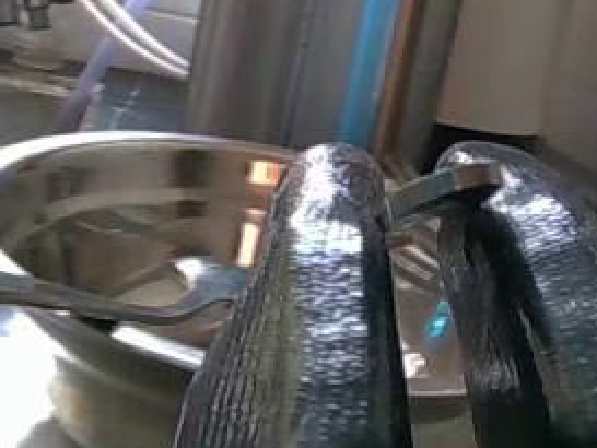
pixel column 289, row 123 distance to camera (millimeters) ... 371
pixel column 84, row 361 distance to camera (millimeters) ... 169
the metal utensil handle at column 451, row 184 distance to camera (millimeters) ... 88
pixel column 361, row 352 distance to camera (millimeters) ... 65
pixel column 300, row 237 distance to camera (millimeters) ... 76
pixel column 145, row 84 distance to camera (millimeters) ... 571
